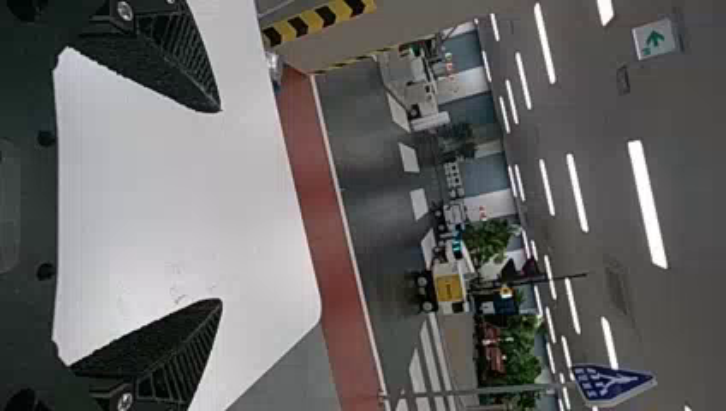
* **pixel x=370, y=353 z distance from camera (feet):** 10
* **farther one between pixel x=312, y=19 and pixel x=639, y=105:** pixel x=639, y=105
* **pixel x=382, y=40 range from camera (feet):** 9
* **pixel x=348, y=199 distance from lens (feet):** 11
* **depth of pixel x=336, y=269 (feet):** 9
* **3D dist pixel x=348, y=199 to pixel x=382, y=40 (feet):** 5
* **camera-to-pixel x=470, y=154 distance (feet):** 41
